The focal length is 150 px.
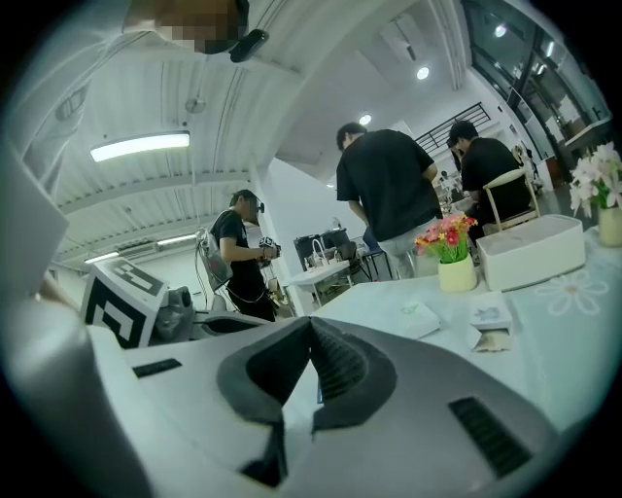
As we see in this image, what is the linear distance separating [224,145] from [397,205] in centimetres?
235.9

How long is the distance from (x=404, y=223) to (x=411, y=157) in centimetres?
34.8

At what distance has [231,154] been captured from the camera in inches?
76.63

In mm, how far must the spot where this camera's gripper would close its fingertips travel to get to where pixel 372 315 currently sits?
344

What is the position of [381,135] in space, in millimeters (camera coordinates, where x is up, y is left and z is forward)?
(606, -394, 642)

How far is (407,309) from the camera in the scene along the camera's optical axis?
0.881ft

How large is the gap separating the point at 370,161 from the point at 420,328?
76.4cm

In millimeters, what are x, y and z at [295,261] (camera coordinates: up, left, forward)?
(-214, 196, 2111)

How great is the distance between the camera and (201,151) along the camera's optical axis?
5.260ft

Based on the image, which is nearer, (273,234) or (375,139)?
(375,139)

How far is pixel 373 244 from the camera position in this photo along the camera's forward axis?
221.7 centimetres

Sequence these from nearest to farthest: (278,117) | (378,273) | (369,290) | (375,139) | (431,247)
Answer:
(431,247)
(369,290)
(375,139)
(278,117)
(378,273)

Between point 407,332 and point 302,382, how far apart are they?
21.1 centimetres

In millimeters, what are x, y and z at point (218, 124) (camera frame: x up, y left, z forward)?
(1533, 1141, 1336)

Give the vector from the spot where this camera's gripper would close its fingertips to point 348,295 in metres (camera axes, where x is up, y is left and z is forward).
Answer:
(-0.161, -0.178, 0.509)

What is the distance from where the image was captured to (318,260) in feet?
5.223

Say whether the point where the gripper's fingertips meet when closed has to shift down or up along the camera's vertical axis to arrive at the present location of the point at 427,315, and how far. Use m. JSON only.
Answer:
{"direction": "down", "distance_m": 0.076}

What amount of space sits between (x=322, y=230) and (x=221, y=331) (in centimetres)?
357.6

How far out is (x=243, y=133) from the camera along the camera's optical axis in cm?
166.4

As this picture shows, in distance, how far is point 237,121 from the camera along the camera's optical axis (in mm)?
1428

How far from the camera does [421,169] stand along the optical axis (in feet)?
1.968

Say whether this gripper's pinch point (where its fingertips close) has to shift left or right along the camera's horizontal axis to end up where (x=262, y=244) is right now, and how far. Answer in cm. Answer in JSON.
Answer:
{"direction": "left", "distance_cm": 31.5}

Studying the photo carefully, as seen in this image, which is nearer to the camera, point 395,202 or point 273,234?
point 395,202

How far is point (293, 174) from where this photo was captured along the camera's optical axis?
12.262 feet

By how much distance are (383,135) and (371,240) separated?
1.778 meters

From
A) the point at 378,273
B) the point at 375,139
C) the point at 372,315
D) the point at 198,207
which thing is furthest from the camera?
the point at 198,207

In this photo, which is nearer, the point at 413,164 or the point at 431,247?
the point at 431,247
